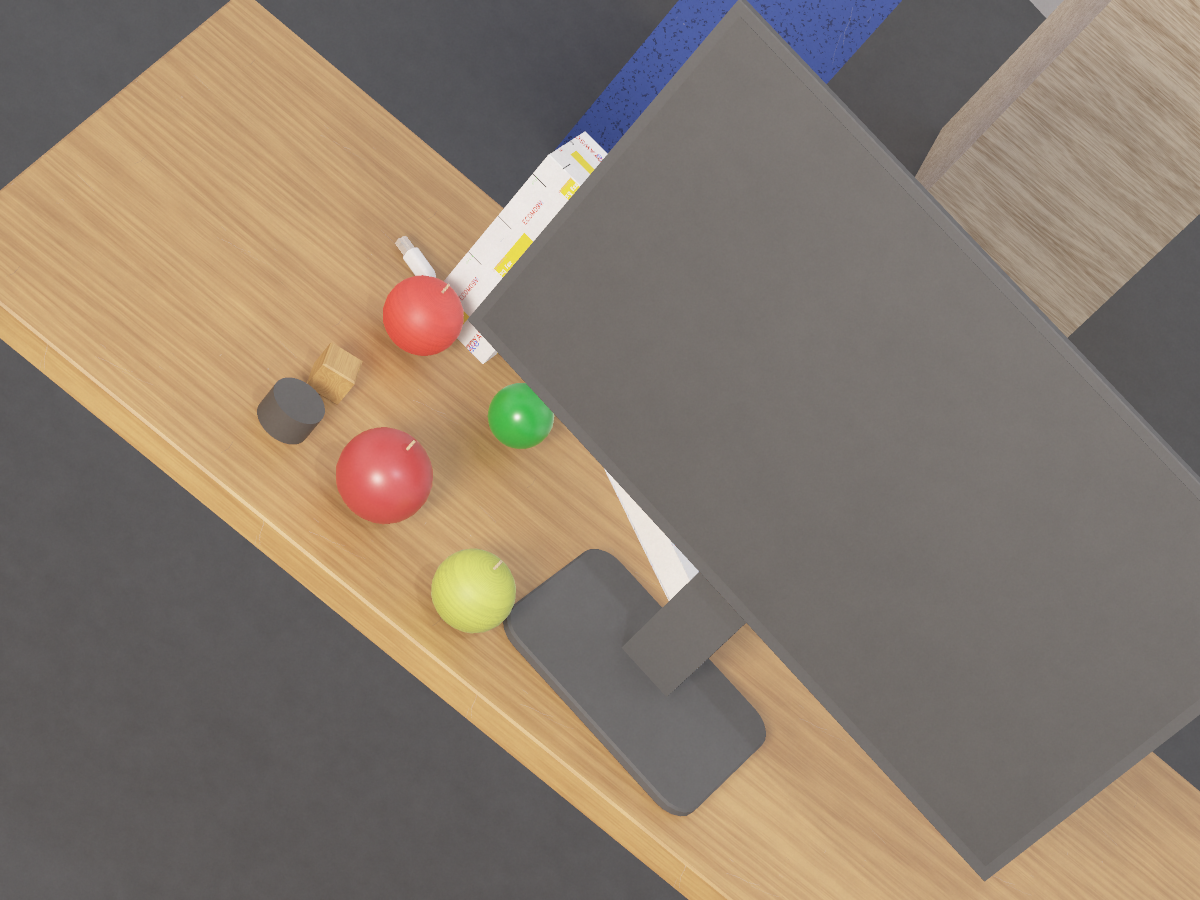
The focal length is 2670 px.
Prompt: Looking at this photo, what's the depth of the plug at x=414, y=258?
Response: 7.7 ft.

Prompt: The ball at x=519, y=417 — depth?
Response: 7.4 ft.

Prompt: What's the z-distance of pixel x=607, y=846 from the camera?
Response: 10.1 ft.

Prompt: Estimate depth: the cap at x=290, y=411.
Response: 6.9 ft.

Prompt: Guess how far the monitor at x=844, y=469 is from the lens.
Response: 6.6 ft.

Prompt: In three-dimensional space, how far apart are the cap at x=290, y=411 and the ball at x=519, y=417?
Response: 0.7 ft.

